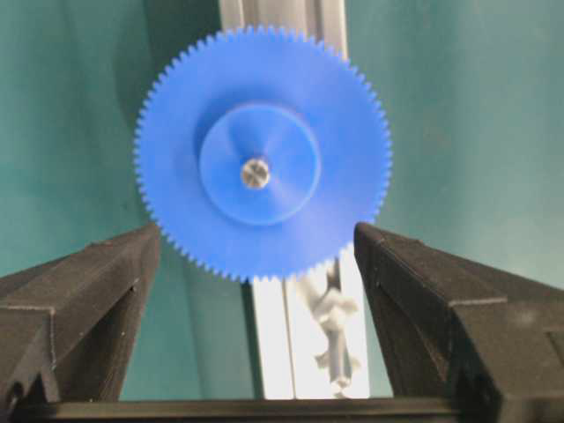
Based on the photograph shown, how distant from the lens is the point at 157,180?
0.897 feet

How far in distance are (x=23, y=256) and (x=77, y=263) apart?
0.245 m

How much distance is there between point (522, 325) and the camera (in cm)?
9.0

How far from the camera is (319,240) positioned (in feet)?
0.896

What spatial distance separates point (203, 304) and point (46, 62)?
0.548 ft

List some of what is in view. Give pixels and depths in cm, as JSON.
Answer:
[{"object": "hub", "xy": [256, 173], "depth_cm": 24.2}]

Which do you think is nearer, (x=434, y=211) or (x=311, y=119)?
(x=311, y=119)

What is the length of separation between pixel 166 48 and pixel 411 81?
5.31 inches

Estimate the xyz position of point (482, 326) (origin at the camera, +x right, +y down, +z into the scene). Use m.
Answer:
(0.034, 0.019, 0.090)

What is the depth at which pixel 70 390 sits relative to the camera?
12.4 cm

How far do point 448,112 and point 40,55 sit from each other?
0.228 metres

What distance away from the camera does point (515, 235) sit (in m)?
0.323

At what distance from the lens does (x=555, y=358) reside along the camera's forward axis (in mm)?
87

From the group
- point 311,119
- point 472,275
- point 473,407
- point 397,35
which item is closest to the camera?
point 473,407

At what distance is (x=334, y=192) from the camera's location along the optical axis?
0.266m

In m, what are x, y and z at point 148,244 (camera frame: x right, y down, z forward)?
(-0.034, 0.010, 0.153)

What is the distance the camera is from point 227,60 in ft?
0.839

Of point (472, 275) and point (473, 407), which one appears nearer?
point (473, 407)
